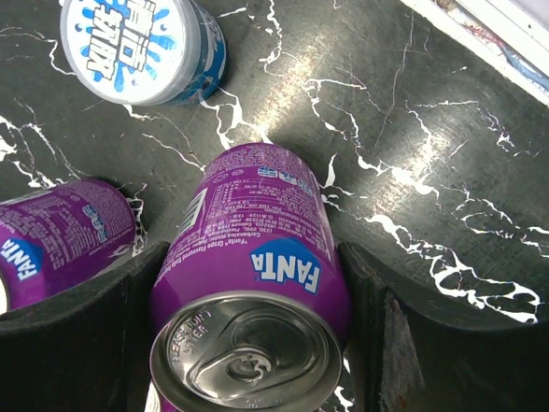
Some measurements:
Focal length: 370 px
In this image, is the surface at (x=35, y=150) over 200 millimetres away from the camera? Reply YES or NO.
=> YES
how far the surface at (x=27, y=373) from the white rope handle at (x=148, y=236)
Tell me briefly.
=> There isn't a white rope handle in this view.
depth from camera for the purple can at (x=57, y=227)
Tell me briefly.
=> It's 197 millimetres away.
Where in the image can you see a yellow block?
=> I can't spot any yellow block.
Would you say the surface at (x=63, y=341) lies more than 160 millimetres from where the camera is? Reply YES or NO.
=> NO
